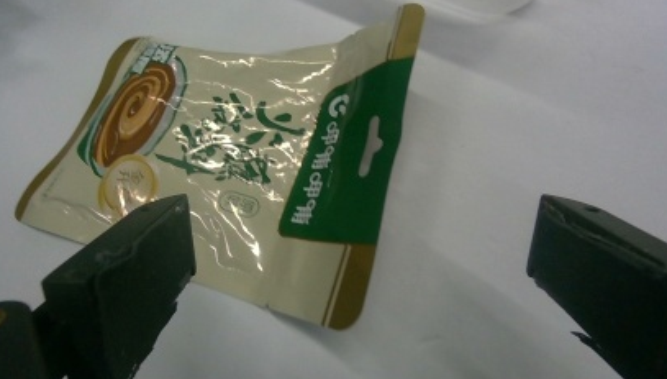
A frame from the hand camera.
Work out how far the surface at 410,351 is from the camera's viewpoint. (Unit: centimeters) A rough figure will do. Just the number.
12
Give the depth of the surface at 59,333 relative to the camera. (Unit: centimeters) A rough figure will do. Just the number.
6
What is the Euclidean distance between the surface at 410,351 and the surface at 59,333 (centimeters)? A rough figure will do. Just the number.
10
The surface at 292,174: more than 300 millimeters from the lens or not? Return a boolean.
False
